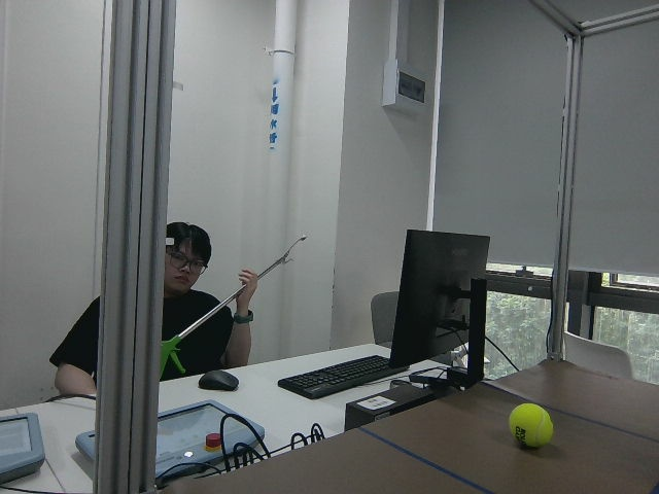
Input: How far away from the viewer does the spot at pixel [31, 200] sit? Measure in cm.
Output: 213.3
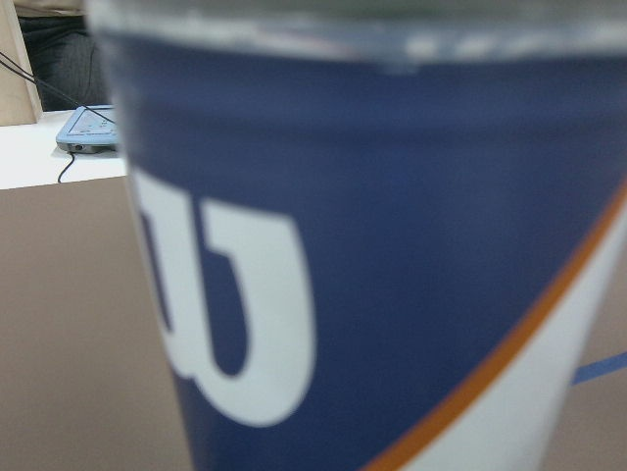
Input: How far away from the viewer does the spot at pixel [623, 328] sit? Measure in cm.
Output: 33.2
